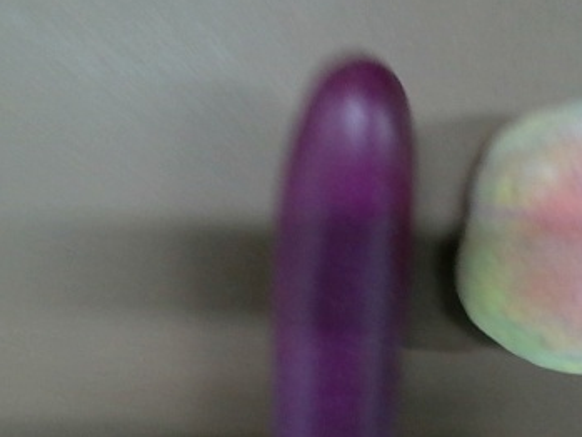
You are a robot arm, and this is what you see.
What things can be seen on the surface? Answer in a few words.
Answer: An eggplant and a peach
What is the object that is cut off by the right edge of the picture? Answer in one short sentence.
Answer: It looks like a peach.
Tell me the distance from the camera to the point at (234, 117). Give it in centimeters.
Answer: 21 cm
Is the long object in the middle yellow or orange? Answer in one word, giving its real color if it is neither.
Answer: Purple
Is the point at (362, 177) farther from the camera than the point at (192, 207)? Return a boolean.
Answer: false
